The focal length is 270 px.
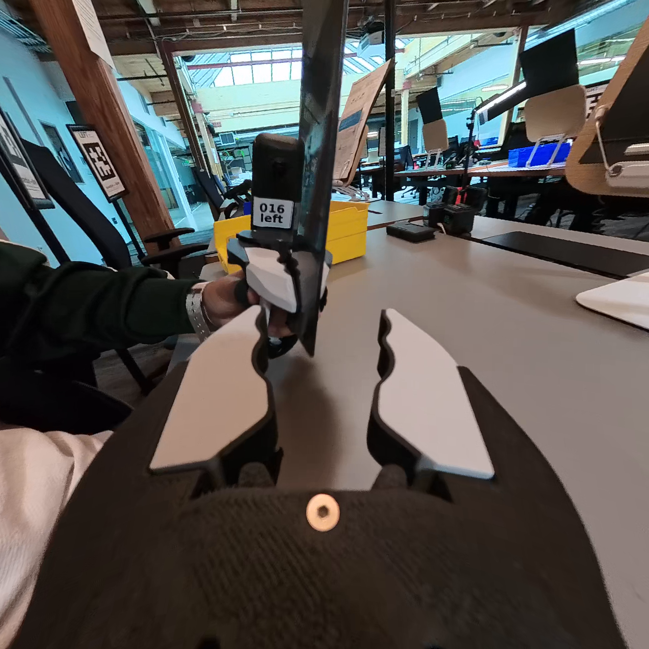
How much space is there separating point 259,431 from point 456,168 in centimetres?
281.1

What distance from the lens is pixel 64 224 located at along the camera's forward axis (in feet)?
12.085

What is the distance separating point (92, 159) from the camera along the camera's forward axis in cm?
125.8

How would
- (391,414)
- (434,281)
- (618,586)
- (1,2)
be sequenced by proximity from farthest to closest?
(1,2)
(434,281)
(618,586)
(391,414)

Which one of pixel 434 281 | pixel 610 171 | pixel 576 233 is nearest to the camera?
pixel 610 171

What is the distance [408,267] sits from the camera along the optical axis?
0.502m

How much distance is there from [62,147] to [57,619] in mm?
6472

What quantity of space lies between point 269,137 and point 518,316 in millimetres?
325

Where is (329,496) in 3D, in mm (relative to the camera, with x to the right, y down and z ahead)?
(1, 34, 53)

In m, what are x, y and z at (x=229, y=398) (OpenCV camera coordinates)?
(-0.027, 0.021, 0.078)

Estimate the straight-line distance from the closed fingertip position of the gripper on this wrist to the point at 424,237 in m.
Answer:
0.565

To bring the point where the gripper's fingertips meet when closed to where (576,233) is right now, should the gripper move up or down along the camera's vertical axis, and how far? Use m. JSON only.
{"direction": "up", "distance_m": 0.172}

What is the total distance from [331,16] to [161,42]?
6.574 meters

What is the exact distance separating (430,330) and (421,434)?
0.884ft

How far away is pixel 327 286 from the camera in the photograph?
476mm

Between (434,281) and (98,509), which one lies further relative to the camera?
(434,281)

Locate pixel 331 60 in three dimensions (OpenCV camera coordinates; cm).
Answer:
(0.3, -10.5, 10.9)

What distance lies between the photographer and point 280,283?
175 millimetres

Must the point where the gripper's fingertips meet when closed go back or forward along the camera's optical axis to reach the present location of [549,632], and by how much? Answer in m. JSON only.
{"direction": "back", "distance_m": 0.107}

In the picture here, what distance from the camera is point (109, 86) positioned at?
1323mm

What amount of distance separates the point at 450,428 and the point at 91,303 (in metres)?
0.355

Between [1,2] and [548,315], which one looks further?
[1,2]

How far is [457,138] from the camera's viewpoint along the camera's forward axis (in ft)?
14.556

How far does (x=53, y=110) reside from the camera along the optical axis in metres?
4.188

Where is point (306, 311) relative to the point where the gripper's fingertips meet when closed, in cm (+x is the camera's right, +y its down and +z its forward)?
(-1.0, 0.0, 1.3)

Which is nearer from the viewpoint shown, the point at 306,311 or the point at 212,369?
the point at 212,369

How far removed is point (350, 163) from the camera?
1.125m
